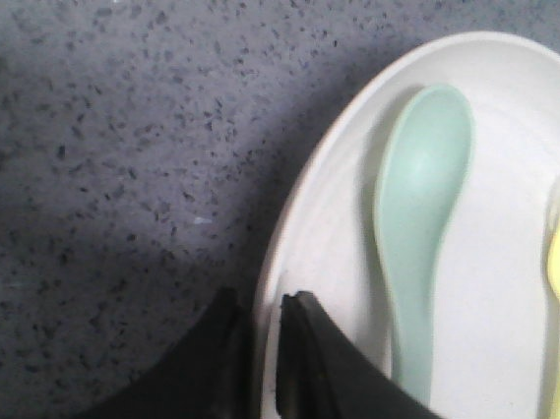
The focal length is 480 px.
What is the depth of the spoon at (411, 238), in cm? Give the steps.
Actual size ≈ 9.0 cm
Opposite edges: (392, 350), (438, 84)
Apparent size = √((438 − 392)² + (350 − 84)²) = 270 px
Depth = focal length × actual size ÷ apparent size = 480 × 9.0 ÷ 270 = 16.0 cm
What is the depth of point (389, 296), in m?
0.161
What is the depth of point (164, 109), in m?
0.136
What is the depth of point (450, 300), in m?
0.178
